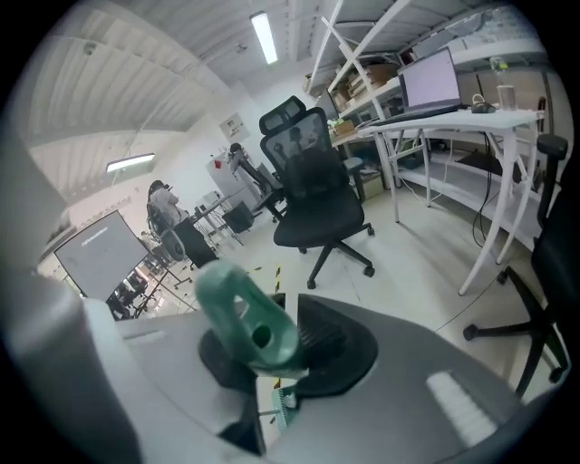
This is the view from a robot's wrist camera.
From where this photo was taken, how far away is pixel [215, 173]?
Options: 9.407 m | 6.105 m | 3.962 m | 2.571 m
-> 2.571 m
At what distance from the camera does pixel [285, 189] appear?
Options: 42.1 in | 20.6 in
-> 42.1 in
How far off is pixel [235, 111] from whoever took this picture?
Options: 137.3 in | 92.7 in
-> 92.7 in
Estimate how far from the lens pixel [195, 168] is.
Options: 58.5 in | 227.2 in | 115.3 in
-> 115.3 in
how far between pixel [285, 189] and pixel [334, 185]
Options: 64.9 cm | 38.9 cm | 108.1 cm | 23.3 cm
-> 38.9 cm
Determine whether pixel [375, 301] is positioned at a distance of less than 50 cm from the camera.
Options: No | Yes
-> No
